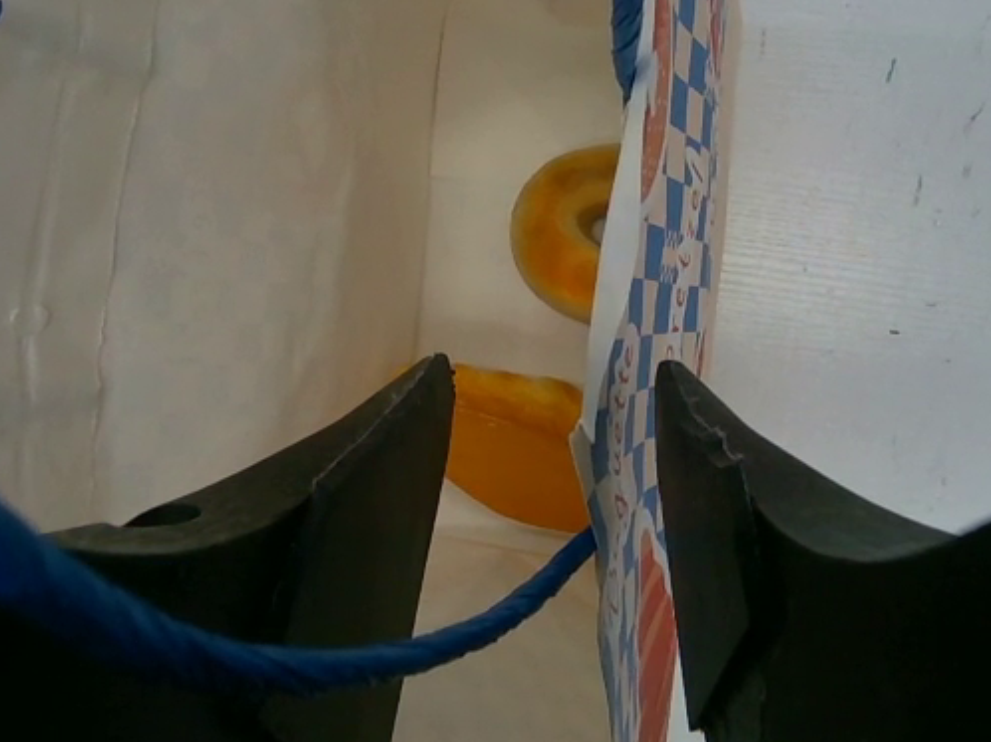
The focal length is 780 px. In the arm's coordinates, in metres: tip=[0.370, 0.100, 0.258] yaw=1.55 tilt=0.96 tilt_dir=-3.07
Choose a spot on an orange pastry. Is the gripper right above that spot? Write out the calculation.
Orange pastry: pixel (558, 213)
Going straight down, the gripper lands at: (640, 358)
Offset right in the image ≈ -0.034 m
Offset up in the image ≈ 0.065 m
Image right, in the arm's axes = (cos(yaw), sin(yaw)) = (cos(1.55), sin(1.55)) = (0.021, 1.000)
Image up, in the arm's axes = (-sin(yaw), cos(yaw)) = (-1.000, 0.021)
Move = offset right * image right + offset up * image up = -0.034 * (0.021, 1.000) + 0.065 * (-1.000, 0.021) = (-0.066, -0.033) m
Goal = tip + move = (0.370, 0.100) + (-0.066, -0.033) = (0.304, 0.067) m
Length of the move = sqrt((-0.066)^2 + (-0.033)^2) = 0.074 m
Lined up (within 0.02 m)? 0.074 >= 0.02, so no
